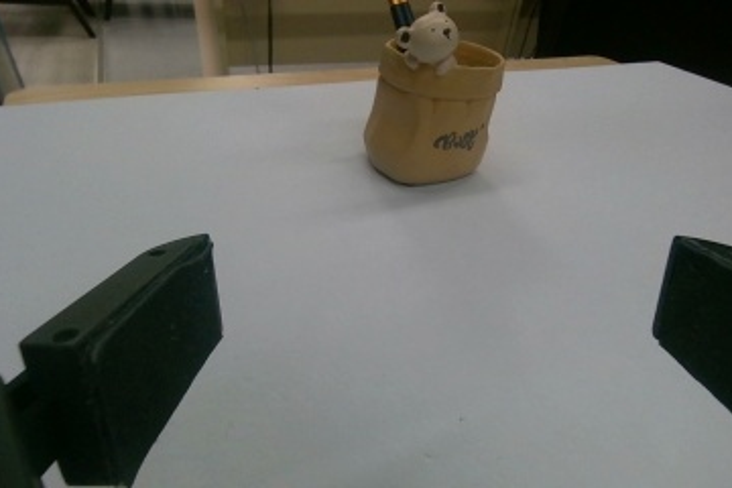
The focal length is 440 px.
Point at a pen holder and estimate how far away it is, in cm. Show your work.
Position in the image: (432, 112)
Opposite edges: (377, 82), (493, 111)
Size in the image = √((493 - 377)² + (111 - 82)²) = 120 px
Actual size ≈ 7.6 cm
Distance = focal length · actual size / size in the image = 440 · 7.6 / 120 = 27.9 cm
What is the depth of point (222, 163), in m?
0.288
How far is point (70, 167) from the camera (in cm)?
26.5
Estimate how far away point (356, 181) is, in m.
0.288
